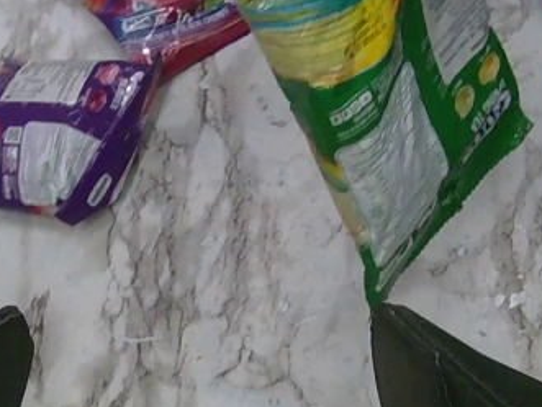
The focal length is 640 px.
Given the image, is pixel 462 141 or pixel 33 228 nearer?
pixel 462 141

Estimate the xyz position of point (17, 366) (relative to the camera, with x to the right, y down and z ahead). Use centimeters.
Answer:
(-5.5, 3.5, 13.4)

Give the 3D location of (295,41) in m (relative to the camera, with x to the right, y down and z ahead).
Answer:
(0.007, -0.049, 0.200)

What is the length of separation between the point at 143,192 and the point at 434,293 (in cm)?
21.0

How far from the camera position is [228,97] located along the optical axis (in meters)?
0.476

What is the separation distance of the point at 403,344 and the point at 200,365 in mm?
300

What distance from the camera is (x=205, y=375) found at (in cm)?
40.3

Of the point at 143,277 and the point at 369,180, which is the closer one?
the point at 369,180

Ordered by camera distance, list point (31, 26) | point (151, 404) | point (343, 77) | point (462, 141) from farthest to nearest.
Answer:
point (31, 26), point (151, 404), point (462, 141), point (343, 77)

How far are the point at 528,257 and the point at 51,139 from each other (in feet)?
1.044

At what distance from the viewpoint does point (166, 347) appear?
412mm

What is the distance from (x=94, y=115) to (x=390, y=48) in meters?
0.268

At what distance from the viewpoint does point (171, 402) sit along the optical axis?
1.308 ft

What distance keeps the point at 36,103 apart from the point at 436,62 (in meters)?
0.283

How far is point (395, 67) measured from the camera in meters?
0.231

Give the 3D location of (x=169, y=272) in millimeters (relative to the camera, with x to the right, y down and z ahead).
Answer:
(-69, 47, 430)

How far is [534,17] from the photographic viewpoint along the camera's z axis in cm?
48.0

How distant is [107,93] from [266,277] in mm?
169

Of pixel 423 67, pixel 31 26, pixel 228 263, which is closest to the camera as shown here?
pixel 423 67

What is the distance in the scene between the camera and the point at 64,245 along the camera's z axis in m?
0.443

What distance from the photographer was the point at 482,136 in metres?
0.301

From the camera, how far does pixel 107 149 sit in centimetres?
43.0

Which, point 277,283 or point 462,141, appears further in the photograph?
point 277,283
